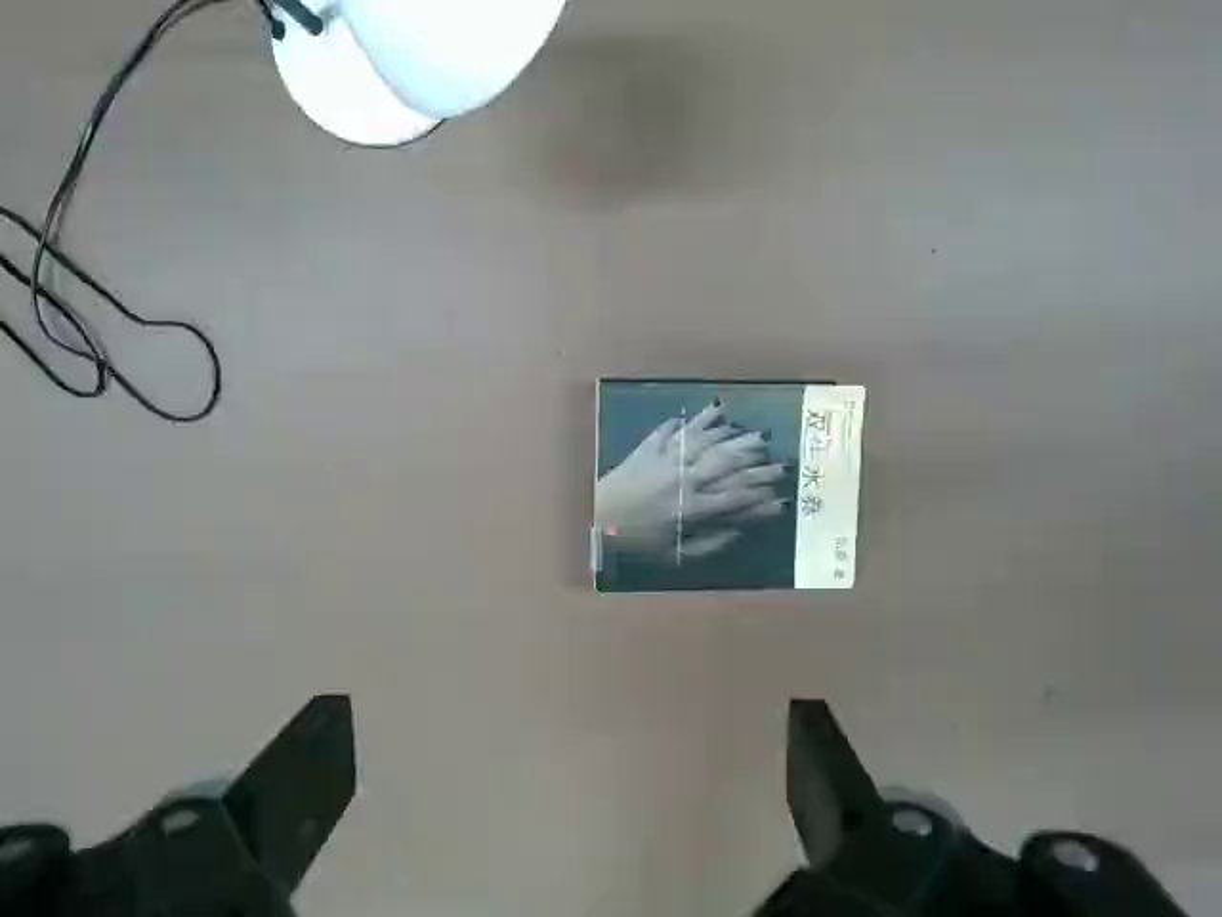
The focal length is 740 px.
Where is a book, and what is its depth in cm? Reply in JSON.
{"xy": [728, 482], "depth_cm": 58.0}
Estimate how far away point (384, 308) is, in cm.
56.9
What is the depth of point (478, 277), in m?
0.567
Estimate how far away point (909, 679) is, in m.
0.639
